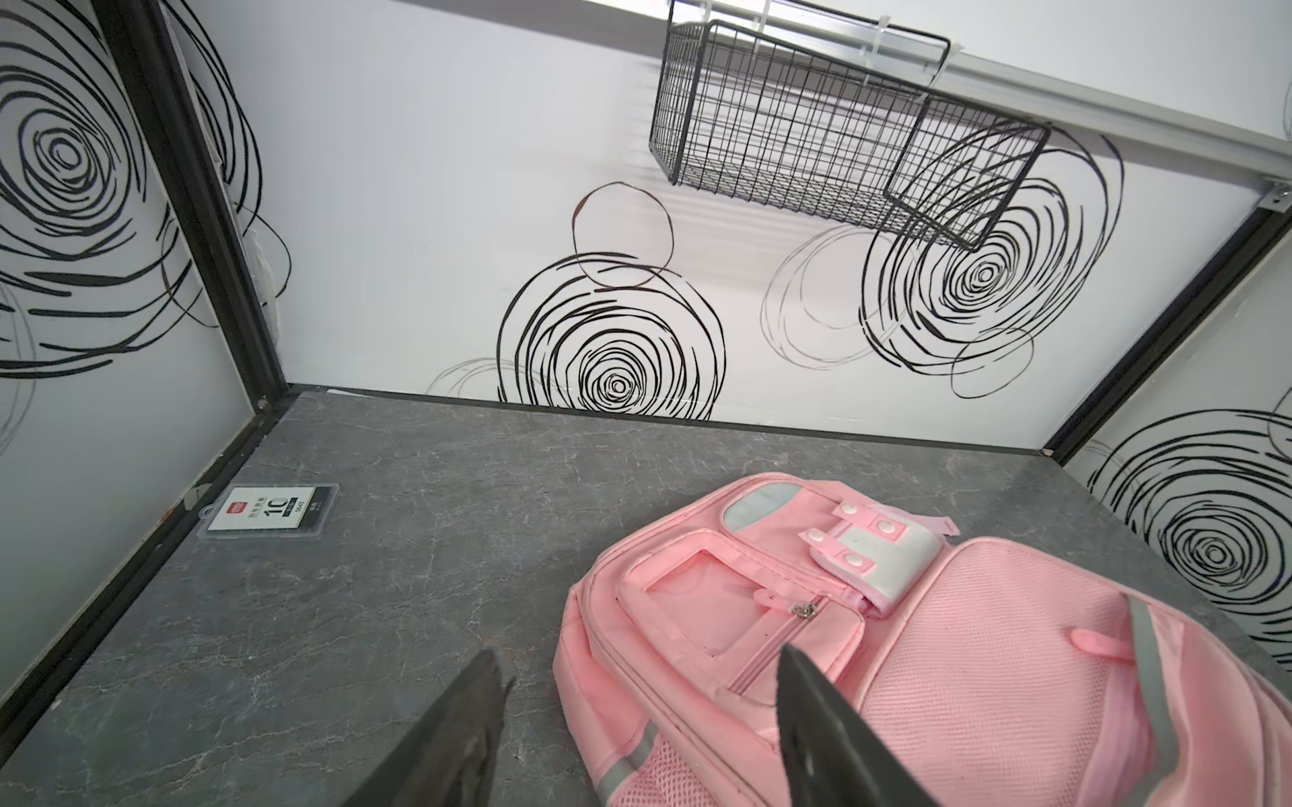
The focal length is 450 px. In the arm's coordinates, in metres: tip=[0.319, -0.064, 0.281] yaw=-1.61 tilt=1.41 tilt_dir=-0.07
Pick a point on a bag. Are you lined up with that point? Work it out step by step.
Bag: at (1038, 687)
Spot straight below the gripper: below the picture
Gap right in the picture ≈ 0.261 m
Gap up in the picture ≈ 0.072 m
Picture right, in the arm's axes = (cos(yaw), sin(yaw)) = (cos(-1.61), sin(-1.61)) = (-0.039, -0.999)
Picture up, in the arm's axes = (-sin(yaw), cos(yaw)) = (0.999, -0.039)
Move = gap right × picture right + gap up × picture up = 0.261 × (-0.039, -0.999) + 0.072 × (0.999, -0.039) = (0.062, -0.264) m
Goal = tip + move = (0.319, -0.064) + (0.062, -0.264) = (0.381, -0.328) m
Distance to move = √(0.062² + (-0.264)²) = 0.271 m
Lined up (within 0.02 m)? 0.271 ≥ 0.02, so no
